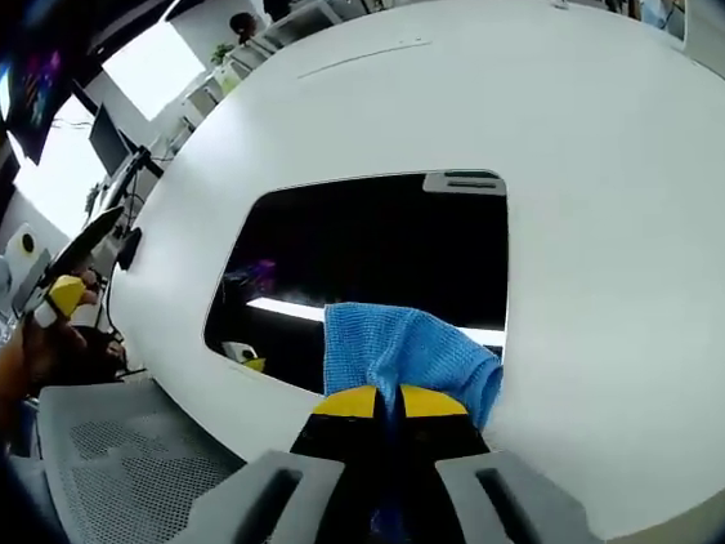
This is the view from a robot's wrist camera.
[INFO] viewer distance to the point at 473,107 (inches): 8.1
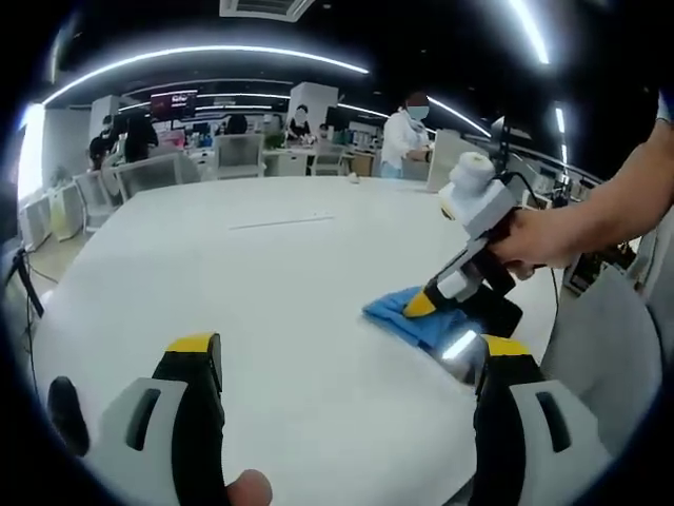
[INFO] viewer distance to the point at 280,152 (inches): 81.5
